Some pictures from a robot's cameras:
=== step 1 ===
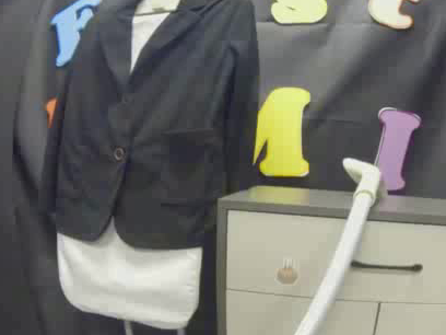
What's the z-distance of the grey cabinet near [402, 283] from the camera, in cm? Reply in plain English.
Around 46.5 centimetres.
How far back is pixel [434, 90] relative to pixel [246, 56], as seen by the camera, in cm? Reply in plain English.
Something like 34.4 centimetres.
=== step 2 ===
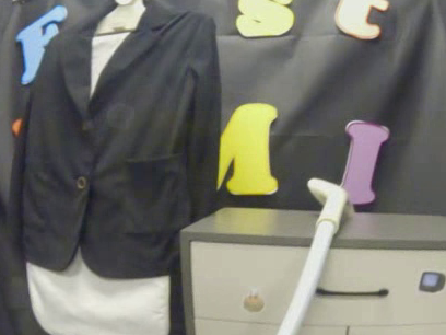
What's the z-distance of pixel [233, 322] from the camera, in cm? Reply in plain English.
I'd say 50.5 centimetres.
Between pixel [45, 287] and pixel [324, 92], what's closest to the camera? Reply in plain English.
The closer one is pixel [45, 287].
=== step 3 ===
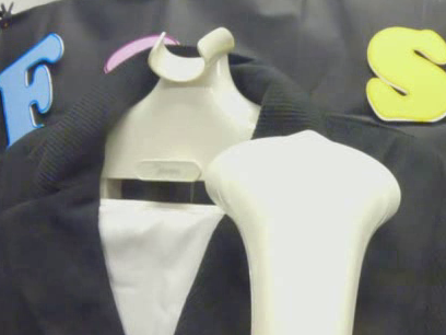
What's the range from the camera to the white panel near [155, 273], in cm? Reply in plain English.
Depth: 22.3 centimetres.
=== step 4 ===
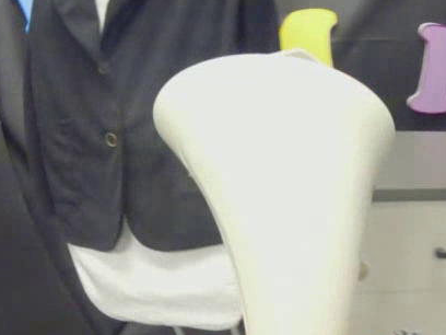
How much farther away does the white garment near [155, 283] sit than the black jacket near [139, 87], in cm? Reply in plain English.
Approximately 8.4 centimetres.
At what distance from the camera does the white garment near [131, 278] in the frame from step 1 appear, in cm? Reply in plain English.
About 65.4 centimetres.
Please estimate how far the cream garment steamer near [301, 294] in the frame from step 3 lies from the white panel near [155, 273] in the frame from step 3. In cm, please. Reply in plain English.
Roughly 13.7 centimetres in a straight line.
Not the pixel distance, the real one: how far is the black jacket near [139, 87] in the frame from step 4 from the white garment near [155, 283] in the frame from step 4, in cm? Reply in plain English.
Around 36.8 centimetres, point to point.
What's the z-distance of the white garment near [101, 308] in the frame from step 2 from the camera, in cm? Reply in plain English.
I'd say 62.1 centimetres.
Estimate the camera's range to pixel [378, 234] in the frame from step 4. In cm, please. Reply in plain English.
Somewhere near 37.6 centimetres.
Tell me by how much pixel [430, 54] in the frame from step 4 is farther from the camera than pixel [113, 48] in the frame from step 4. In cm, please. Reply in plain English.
29.9 centimetres.
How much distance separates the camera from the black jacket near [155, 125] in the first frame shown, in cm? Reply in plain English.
Somewhere near 67.1 centimetres.
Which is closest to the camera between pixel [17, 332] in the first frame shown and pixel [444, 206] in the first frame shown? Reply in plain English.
That's pixel [444, 206] in the first frame shown.
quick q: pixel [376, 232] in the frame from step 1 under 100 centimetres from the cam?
Yep
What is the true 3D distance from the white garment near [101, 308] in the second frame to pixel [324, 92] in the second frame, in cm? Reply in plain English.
About 91.6 centimetres apart.
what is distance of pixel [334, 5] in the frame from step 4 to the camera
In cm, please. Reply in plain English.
Roughly 79.8 centimetres.
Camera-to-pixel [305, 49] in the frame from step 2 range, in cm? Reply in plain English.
Approximately 108.6 centimetres.
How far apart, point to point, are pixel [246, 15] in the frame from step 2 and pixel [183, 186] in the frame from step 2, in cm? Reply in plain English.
80.0 centimetres
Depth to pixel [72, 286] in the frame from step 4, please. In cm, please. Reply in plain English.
Close to 128.8 centimetres.
